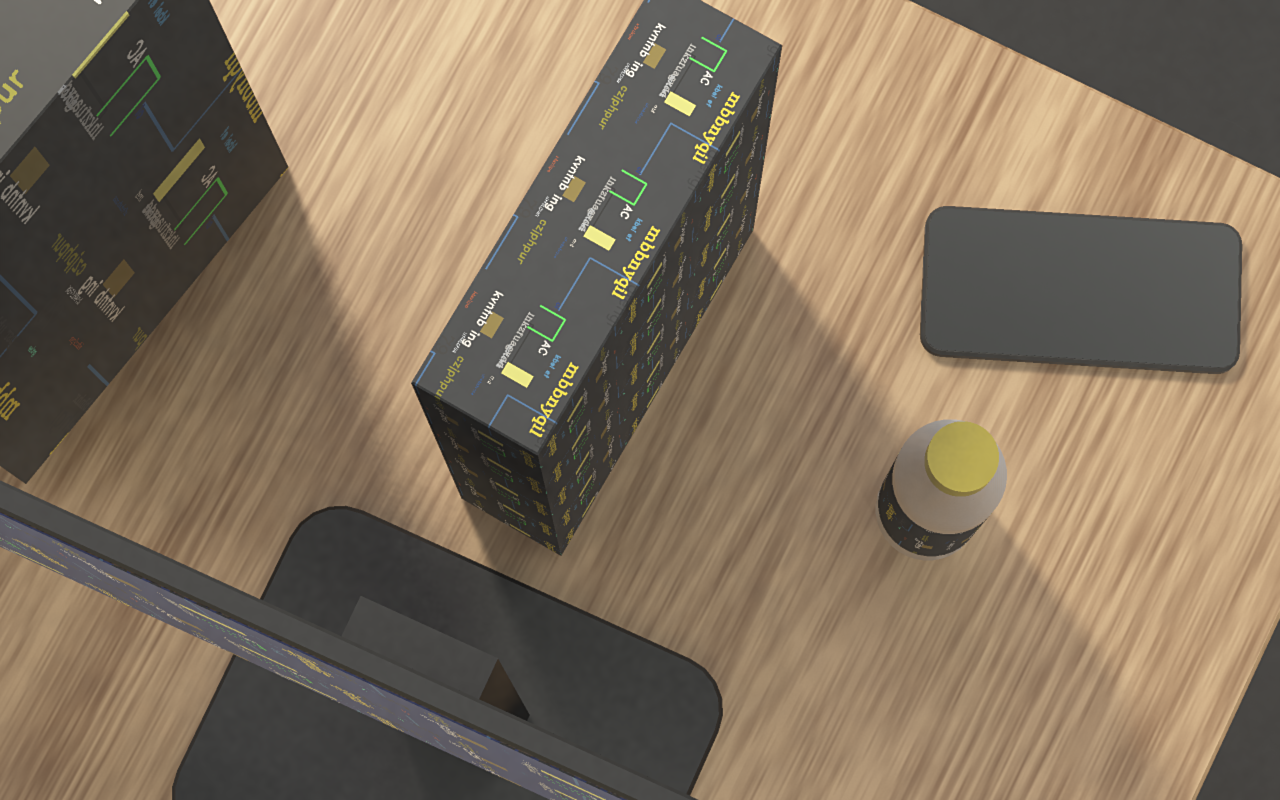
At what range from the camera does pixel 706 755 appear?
3.997 feet

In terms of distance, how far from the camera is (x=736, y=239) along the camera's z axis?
122.4cm

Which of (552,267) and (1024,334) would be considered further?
(1024,334)

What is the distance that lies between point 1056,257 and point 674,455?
20.6cm

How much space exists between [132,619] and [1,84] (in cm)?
34.0

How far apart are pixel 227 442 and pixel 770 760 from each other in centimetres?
29.7

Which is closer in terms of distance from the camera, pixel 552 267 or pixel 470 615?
pixel 552 267

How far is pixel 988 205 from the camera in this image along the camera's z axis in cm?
127.8

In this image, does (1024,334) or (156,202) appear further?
(1024,334)

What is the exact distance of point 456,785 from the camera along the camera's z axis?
1215 millimetres

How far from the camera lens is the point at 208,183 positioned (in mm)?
1193

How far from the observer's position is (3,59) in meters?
0.982

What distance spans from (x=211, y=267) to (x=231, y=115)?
0.131 meters

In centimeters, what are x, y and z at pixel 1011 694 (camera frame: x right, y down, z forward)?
(17.3, 13.7, 123.2)

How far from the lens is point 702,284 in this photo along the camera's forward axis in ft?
3.905

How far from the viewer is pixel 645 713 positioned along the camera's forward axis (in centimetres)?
122.1

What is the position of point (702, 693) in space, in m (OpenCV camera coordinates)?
(0.029, 0.136, 1.222)
